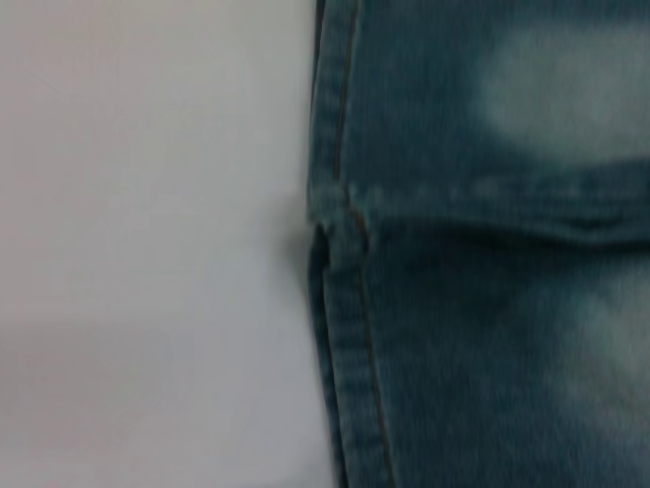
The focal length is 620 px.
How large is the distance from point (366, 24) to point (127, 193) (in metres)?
0.153

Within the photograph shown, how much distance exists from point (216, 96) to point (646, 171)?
0.206m

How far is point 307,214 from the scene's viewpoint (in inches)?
11.37

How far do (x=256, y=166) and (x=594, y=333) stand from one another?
6.62 inches

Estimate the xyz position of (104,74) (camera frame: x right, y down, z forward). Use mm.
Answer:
(-112, -90, 326)

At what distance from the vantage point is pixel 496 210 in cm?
25.7

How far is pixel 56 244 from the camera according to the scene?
287mm

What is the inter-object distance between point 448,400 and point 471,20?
0.200 m

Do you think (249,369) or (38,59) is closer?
(249,369)

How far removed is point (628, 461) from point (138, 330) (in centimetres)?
20.3

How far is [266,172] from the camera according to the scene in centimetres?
29.9

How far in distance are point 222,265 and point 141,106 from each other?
0.101m

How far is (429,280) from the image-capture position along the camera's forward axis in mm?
266

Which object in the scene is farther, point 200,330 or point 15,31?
point 15,31

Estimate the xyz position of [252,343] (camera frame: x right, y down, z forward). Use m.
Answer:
(-0.028, 0.041, 0.264)

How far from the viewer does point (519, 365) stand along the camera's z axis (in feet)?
0.836

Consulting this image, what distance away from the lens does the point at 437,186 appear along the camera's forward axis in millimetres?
265

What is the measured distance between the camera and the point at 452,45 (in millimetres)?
324

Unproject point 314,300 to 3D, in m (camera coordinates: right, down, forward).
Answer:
(-0.002, 0.023, 0.269)

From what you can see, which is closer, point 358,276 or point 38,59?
point 358,276

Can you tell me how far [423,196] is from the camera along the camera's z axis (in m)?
0.260
